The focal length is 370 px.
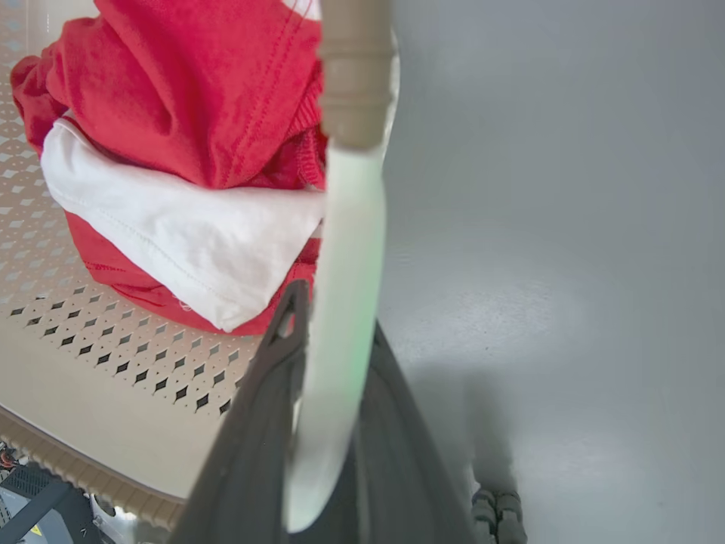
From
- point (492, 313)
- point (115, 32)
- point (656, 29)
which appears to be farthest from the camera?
point (492, 313)

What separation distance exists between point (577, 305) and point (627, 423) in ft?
0.376

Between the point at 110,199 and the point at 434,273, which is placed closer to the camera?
the point at 110,199

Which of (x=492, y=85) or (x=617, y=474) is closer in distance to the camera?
(x=492, y=85)

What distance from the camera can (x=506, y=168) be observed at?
28.1 cm

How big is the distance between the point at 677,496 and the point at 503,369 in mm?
189

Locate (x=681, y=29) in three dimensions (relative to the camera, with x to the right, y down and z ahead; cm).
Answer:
(18.9, -14.4, 23.4)

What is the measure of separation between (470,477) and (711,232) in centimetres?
28.6

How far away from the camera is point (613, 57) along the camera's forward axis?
0.241m

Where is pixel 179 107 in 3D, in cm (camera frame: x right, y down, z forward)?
(-9.7, -8.8, 18.6)

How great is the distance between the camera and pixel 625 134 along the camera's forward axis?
10.28 inches

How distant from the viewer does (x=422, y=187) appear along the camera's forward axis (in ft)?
0.972

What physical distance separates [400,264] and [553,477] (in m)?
0.244

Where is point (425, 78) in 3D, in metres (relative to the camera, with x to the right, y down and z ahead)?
(0.044, -0.137, 0.270)

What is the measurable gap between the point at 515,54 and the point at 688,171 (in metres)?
0.136

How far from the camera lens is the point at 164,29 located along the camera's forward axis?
188mm

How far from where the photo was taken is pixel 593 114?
0.260 metres

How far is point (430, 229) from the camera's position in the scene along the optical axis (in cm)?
30.6

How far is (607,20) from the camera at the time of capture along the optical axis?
9.27 inches

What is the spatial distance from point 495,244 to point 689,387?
18.3 cm

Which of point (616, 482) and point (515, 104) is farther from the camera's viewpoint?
point (616, 482)

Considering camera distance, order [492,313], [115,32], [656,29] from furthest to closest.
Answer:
[492,313] → [656,29] → [115,32]

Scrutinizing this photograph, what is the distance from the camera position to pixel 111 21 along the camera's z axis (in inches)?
7.00
